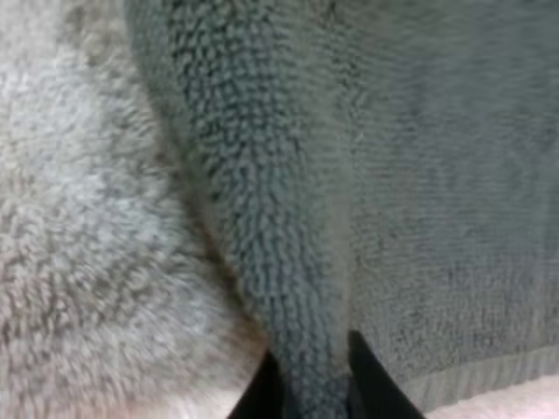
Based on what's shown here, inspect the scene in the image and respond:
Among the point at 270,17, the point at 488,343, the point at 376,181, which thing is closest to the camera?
the point at 270,17

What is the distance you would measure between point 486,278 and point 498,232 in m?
0.012

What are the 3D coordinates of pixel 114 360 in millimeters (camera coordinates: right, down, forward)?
(-33, 27, 101)

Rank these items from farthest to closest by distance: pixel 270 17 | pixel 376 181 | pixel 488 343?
pixel 488 343, pixel 376 181, pixel 270 17

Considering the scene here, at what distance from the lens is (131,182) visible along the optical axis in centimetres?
9.1

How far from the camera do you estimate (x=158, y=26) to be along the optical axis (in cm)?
8.2

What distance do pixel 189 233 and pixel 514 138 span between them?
8.9 cm

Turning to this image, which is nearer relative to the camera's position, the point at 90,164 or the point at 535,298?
the point at 90,164

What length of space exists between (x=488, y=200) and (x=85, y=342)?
9.9 cm

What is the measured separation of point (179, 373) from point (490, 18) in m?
0.103

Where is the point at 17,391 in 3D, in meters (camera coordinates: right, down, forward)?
(-0.055, 0.035, 0.108)

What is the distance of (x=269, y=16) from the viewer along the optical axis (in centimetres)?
8.3

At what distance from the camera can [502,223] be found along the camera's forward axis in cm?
14.0

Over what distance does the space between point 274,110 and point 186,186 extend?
0.067ft

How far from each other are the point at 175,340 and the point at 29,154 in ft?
0.139

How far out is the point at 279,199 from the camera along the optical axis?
87 mm

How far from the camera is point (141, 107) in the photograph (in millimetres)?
88

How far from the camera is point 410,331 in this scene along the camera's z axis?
13.3cm

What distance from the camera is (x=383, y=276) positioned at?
0.411 feet

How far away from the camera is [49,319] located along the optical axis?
3.90 inches

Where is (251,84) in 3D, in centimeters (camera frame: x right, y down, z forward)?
(-0.6, -2.1, 8.4)

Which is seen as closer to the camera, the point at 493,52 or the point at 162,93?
the point at 162,93

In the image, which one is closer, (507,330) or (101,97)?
(101,97)
